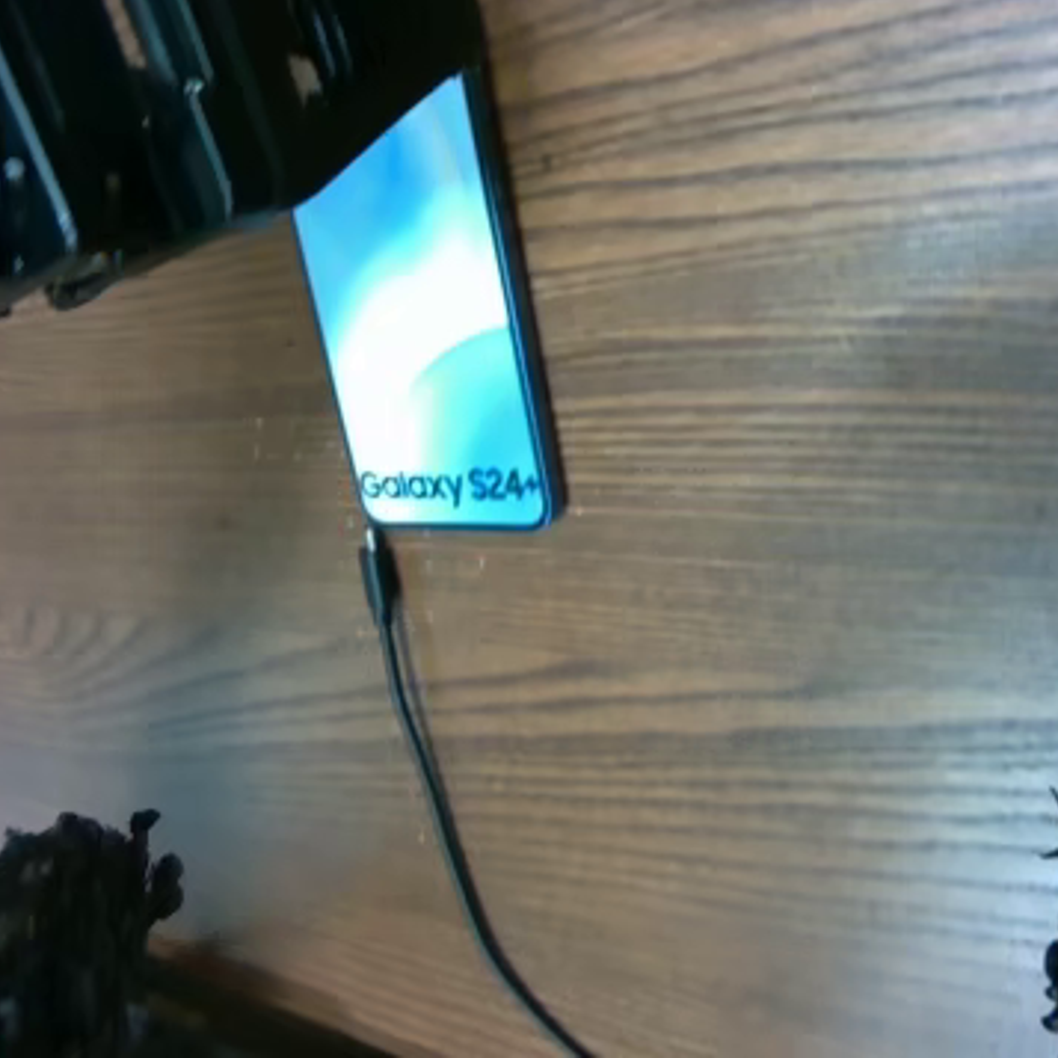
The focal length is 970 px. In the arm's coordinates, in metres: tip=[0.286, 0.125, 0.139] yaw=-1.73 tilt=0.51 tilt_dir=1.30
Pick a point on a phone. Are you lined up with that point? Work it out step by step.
Phone: at (407, 226)
Spot straight below the gripper: (936, 469)
Gap right in the picture: about -0.143 m
Gap up in the picture: about 0.047 m
Picture right, in the arm's axes = (cos(yaw), sin(yaw)) = (cos(-1.73), sin(-1.73)) = (-0.159, -0.987)
Picture up, in the arm's axes = (-sin(yaw), cos(yaw)) = (0.987, -0.159)
Move = gap right * picture right + gap up * picture up = -0.143 * (-0.159, -0.987) + 0.047 * (0.987, -0.159) = (0.069, 0.134) m
New position = tip + move = (0.286, 0.125) + (0.069, 0.134) = (0.355, 0.259) m
Length of the move = sqrt(0.069^2 + 0.134^2) = 0.151 m
Lined up (within 0.02 m)? 0.151 >= 0.02, so no
